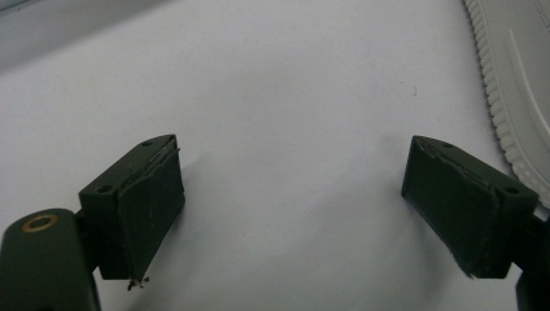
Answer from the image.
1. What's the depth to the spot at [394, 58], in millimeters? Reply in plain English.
Seen from the camera, the spot at [394, 58] lies at a depth of 133 millimeters.
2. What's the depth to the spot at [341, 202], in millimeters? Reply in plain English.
Seen from the camera, the spot at [341, 202] lies at a depth of 103 millimeters.
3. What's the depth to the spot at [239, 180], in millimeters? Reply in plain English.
Seen from the camera, the spot at [239, 180] lies at a depth of 105 millimeters.
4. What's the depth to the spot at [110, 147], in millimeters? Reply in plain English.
Seen from the camera, the spot at [110, 147] lies at a depth of 109 millimeters.
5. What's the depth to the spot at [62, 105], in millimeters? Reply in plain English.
Seen from the camera, the spot at [62, 105] lies at a depth of 117 millimeters.
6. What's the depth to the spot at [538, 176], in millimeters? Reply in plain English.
Seen from the camera, the spot at [538, 176] lies at a depth of 101 millimeters.
